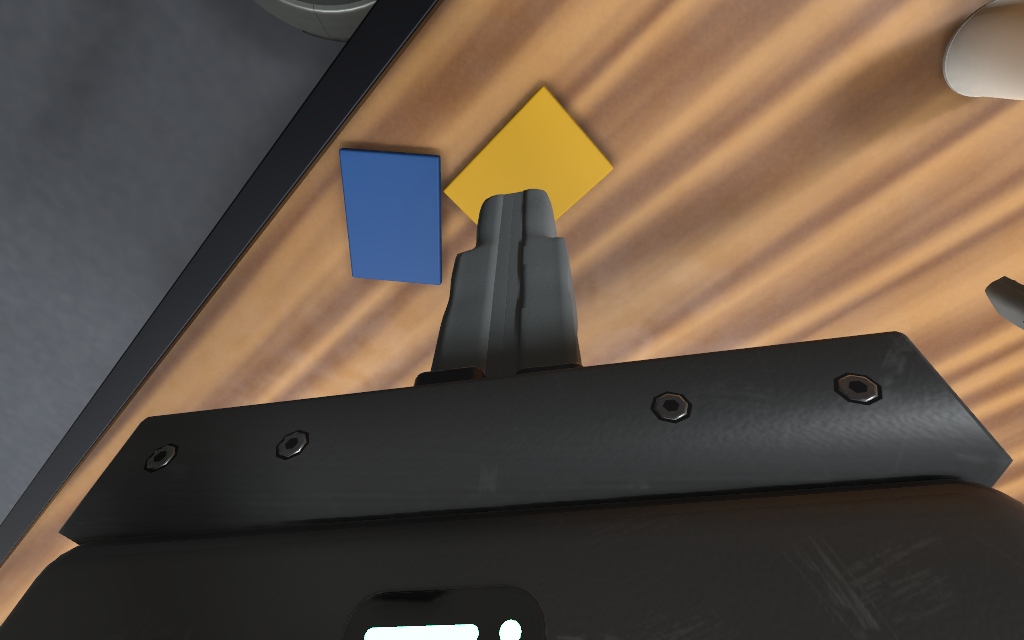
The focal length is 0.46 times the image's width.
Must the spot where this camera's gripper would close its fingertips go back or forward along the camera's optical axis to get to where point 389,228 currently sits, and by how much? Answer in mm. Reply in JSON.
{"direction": "forward", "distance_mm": 260}

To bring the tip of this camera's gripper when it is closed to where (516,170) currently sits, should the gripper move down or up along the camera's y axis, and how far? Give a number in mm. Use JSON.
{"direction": "up", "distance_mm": 85}

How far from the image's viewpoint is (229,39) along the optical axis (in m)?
1.14

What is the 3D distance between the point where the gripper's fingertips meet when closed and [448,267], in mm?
287

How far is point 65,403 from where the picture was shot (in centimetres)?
173.9

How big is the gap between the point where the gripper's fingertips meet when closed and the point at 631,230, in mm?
272

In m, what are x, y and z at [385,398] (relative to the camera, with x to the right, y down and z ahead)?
(-0.018, 0.011, 0.070)

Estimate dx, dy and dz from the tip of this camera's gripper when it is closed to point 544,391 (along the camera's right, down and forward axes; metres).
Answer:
(0.002, 0.040, -0.084)

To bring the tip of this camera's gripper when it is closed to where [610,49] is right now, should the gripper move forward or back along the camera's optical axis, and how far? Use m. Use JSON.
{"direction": "forward", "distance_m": 0.191}

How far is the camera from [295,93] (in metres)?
1.18

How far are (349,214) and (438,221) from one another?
0.07 meters

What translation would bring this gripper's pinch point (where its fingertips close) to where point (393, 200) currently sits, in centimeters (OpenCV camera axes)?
(-9.9, -6.7, 24.8)

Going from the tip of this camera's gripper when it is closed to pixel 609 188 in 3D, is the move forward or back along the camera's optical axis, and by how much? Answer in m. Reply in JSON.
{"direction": "forward", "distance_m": 0.236}

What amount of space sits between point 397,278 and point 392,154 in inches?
4.14

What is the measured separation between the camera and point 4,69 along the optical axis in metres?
1.21

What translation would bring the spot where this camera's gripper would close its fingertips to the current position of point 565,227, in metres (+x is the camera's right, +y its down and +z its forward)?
(0.042, -0.046, 0.254)

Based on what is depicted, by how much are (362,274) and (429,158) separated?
0.12m

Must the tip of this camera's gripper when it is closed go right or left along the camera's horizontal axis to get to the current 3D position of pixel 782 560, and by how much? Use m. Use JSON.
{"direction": "right", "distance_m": 0.022}

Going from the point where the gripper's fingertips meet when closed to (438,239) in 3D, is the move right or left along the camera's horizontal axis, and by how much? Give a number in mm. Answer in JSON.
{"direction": "left", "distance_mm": 64}

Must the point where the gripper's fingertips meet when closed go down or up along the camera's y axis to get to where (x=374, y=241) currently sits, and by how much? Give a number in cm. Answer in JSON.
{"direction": "up", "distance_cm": 3.7}
